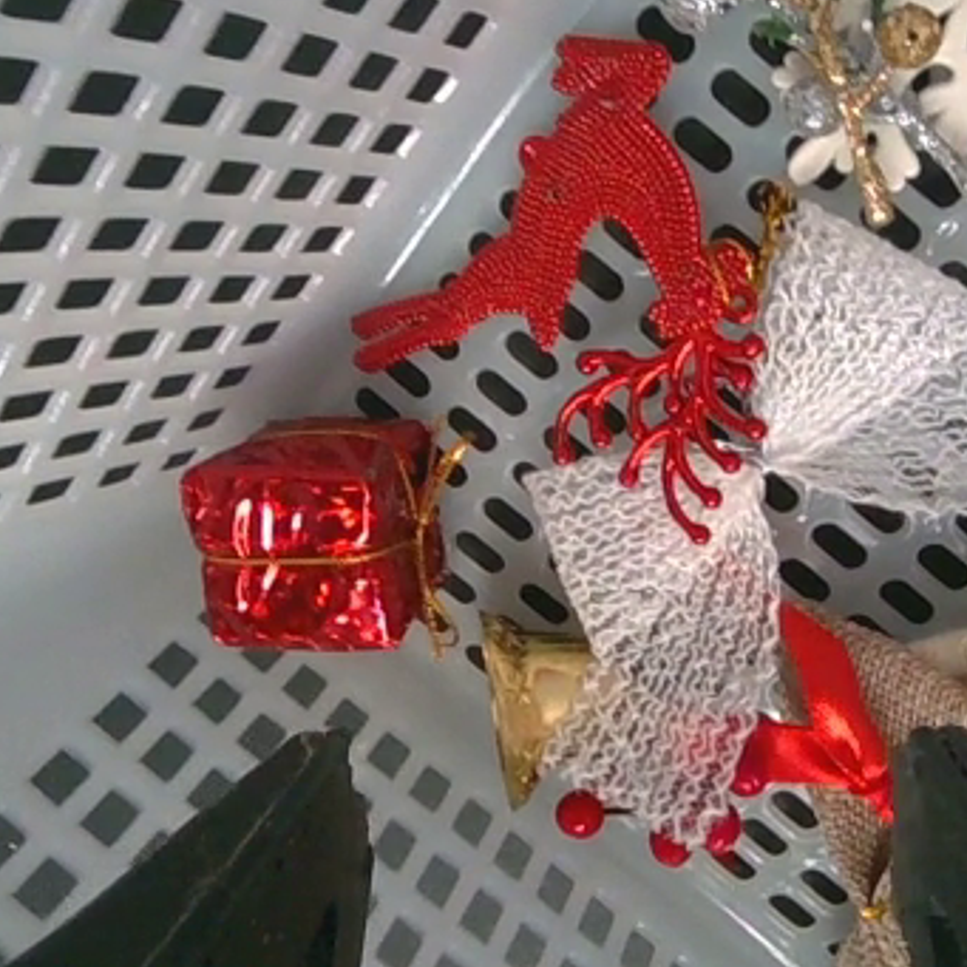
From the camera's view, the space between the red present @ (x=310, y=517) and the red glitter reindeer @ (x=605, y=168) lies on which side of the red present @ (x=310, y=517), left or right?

Right.

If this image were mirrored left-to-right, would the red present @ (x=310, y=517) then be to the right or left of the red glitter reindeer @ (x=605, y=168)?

Right.

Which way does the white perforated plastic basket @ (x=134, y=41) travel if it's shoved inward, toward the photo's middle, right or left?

Right.

